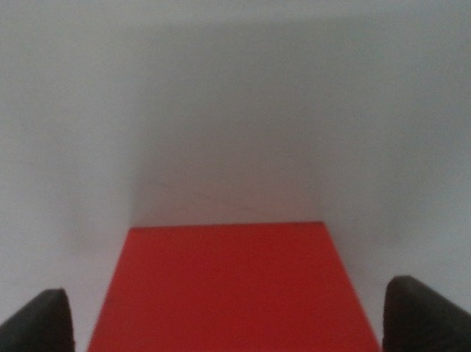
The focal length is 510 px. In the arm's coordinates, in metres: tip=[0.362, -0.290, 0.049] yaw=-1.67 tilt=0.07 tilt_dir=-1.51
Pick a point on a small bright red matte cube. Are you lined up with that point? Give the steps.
Small bright red matte cube: pixel (233, 320)
Spot straight below the gripper: (233, 326)
Offset right in the image ≈ -0.002 m
Offset up in the image ≈ 0.008 m
Image right, in the arm's axes = (cos(yaw), sin(yaw)) = (cos(-1.67), sin(-1.67)) = (-0.099, -0.995)
Image up, in the arm's axes = (-sin(yaw), cos(yaw)) = (0.995, -0.099)
Move = offset right * image right + offset up * image up = -0.002 * (-0.099, -0.995) + 0.008 * (0.995, -0.099) = (0.008, 0.001) m
New position = tip + move = (0.362, -0.290) + (0.008, 0.001) = (0.370, -0.289) m
Distance to move = sqrt(0.008^2 + 0.001^2) = 0.008 m
Lined up (within 0.02 m)? 0.008 < 0.02, so yes
